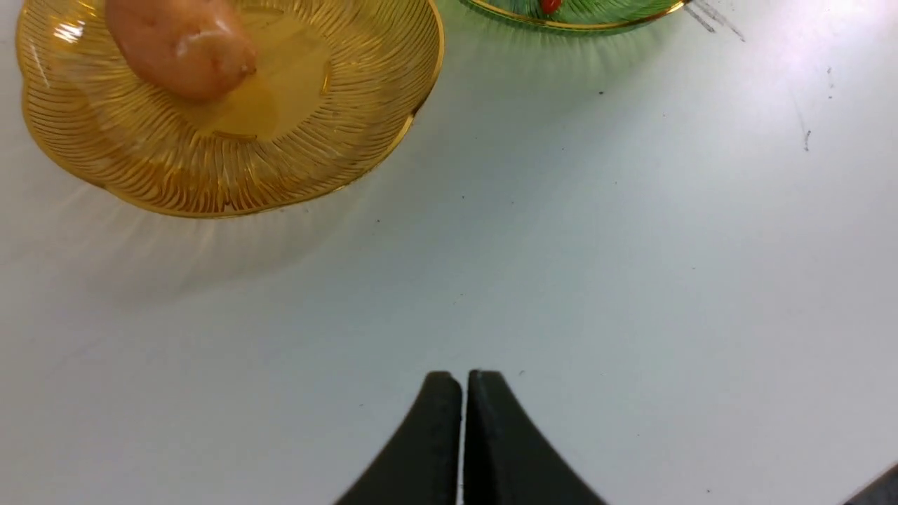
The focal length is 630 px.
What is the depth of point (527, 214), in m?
0.390
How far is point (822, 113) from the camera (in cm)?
43.2
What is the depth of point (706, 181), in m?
0.406
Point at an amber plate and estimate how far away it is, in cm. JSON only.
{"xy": [210, 189], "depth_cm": 37.2}
